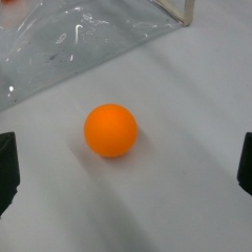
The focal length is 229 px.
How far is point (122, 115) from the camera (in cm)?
15.9
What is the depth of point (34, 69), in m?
0.231
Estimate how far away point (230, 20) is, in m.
0.271
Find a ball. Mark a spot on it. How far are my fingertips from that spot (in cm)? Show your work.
Where the fingertips would meet: at (126, 143), depth ~ 11.2 cm
Ball: at (110, 129), depth ~ 15.5 cm
Forward = object depth - fingertip depth = 15.5 - 11.2 = 4.3 cm
Right of the fingertips ~ -0.7 cm
Down from the fingertips ~ -0.6 cm
Straight-line distance = sqrt(forward**2 + right**2 + down**2) = sqrt(4.3**2 + (-0.7)**2 + (-0.6)**2) = 4.4 cm
